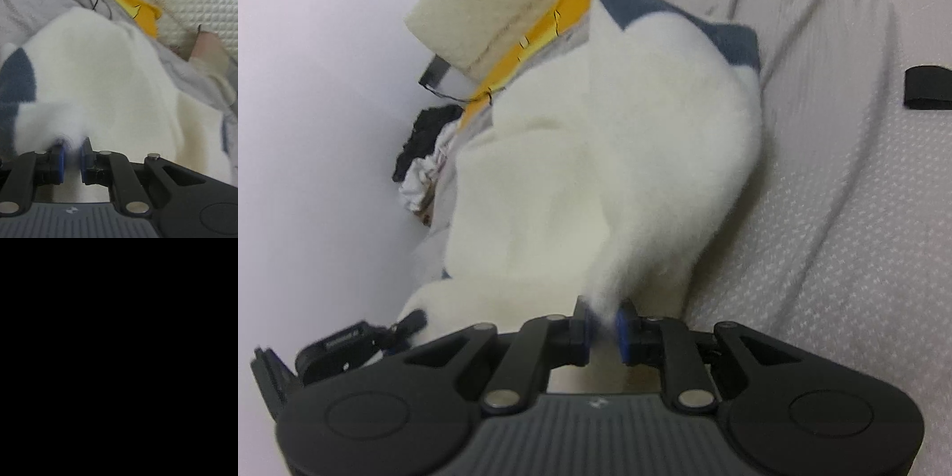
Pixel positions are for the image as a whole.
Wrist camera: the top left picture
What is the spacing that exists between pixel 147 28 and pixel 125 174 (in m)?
0.789

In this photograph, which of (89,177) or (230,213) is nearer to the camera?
(230,213)

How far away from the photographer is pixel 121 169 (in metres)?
0.092

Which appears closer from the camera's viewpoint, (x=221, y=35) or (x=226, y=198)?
(x=226, y=198)

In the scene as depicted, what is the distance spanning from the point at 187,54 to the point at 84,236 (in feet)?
3.977

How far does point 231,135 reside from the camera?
0.836m

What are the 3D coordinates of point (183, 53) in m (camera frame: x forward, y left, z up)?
(1.137, -0.366, 0.343)

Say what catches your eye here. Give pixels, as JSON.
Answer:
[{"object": "white fleece garment", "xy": [97, 70]}]

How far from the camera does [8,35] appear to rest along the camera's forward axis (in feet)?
0.748

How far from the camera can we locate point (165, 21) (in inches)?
40.94

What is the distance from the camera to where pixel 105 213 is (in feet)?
0.203

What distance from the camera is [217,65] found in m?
1.013

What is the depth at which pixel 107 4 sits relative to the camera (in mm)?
601

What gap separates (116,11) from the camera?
0.619 meters

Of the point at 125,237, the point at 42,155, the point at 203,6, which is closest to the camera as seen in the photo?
the point at 125,237

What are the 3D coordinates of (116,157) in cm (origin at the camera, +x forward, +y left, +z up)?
(10.5, 0.1, -1.9)

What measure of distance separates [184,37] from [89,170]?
1144 mm

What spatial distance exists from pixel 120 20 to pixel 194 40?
0.638 meters
